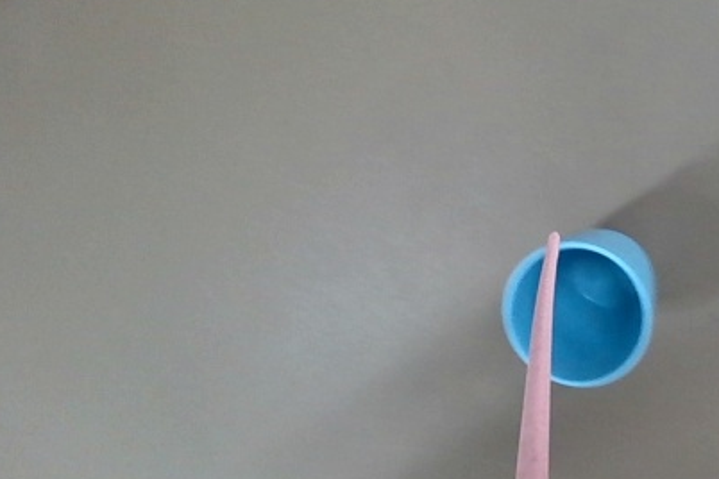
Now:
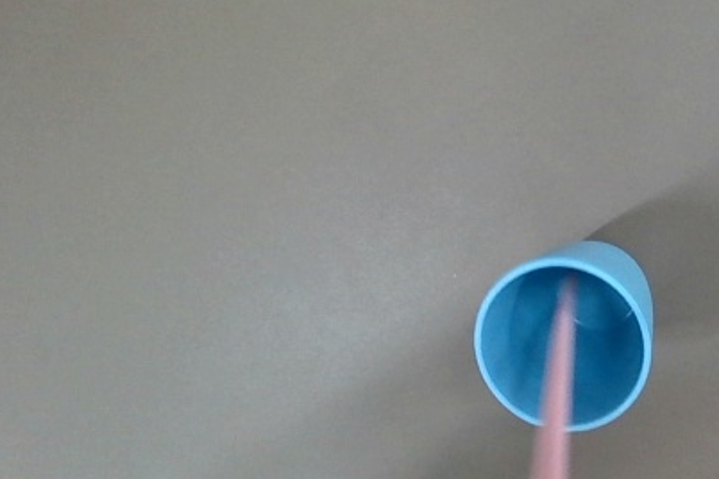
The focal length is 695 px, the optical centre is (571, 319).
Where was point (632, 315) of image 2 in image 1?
[634, 290]
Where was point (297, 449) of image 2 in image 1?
[352, 422]
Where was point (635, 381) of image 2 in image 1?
[637, 346]
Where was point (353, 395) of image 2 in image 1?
[398, 372]
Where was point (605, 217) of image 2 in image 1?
[611, 206]
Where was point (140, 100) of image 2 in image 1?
[201, 124]
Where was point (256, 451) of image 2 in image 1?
[315, 425]
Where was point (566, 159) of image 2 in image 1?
[574, 158]
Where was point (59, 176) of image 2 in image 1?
[133, 193]
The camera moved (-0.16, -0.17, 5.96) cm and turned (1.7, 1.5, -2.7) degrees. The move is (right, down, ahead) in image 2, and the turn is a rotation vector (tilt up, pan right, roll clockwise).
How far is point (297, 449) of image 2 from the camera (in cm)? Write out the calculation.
In image 1: (352, 422)
Lens distortion: small
With the camera's turn undone = (352, 422) rotated by (-1.7, -1.5, 2.7) degrees = (326, 433)
Parallax in x = 326 - 297 = 29 px
Pixels from centre = 326 - 571 = -245 px
Depth = (focal length · move right - pixels from centre · move ahead) / parallax = (695 · (-0.16) - (-245) · 5.96) / 29 = (-111.2 - (-1460.2)) / 29 = 1349 / 29 = 46.5 cm
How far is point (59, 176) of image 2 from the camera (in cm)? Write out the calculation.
In image 1: (133, 193)
Lens distortion: small
With the camera's turn undone = (133, 193) rotated by (-1.7, -1.5, 2.7) degrees = (116, 191)
Parallax in x = 116 - 59 = 57 px
Pixels from centre = 116 - 571 = -455 px
Depth = (focal length · move right - pixels from centre · move ahead) / parallax = (695 · (-0.16) - (-455) · 5.96) / 57 = (-111.2 - (-2711.8)) / 57 = 2600.6 / 57 = 45.6 cm
